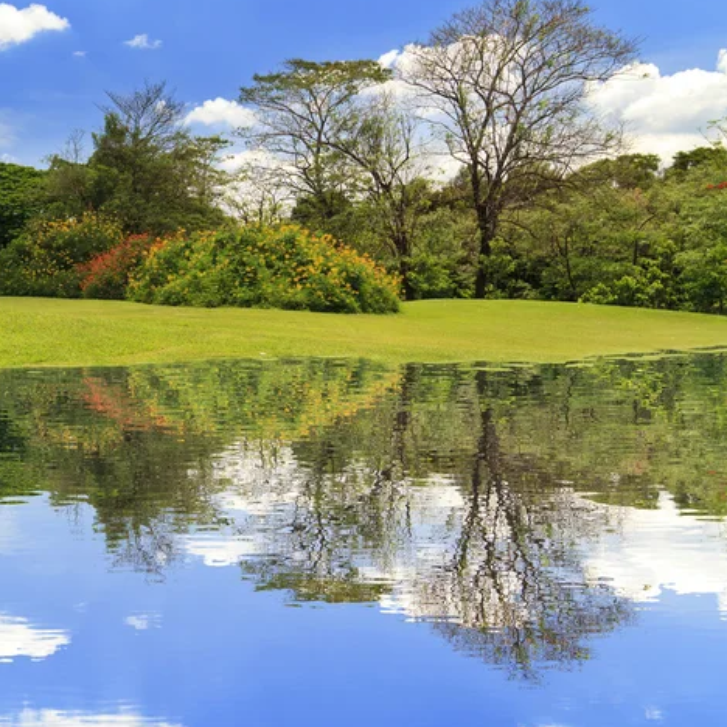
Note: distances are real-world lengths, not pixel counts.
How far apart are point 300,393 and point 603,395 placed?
3022mm

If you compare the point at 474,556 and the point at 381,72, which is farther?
the point at 381,72

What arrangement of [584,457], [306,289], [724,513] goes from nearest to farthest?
[724,513] < [584,457] < [306,289]

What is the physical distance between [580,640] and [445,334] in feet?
54.0

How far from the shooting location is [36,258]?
31598mm

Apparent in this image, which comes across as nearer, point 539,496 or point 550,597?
point 550,597

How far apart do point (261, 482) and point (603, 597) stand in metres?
2.54

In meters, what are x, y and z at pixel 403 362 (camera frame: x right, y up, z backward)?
(0.53, 0.01, -14.18)

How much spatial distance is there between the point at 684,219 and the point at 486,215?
20.8 ft

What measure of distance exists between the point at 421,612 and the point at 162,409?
5.75 meters

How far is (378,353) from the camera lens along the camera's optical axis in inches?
602

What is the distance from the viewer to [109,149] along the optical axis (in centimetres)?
3527

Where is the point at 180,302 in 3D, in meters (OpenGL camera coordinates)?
(-4.18, 1.40, -24.00)

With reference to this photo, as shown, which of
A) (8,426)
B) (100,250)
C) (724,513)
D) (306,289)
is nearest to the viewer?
(724,513)

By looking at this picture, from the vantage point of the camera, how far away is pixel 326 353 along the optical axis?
15022 millimetres

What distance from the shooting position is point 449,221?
116 ft

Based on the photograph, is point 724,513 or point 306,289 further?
point 306,289

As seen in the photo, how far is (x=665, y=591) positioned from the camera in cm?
378

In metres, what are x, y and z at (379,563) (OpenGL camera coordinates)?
(0.06, -0.78, -4.13)

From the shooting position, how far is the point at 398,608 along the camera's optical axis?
354 cm

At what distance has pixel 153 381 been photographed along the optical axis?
36.9ft

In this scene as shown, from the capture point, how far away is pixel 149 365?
514 inches

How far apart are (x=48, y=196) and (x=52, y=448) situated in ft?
101
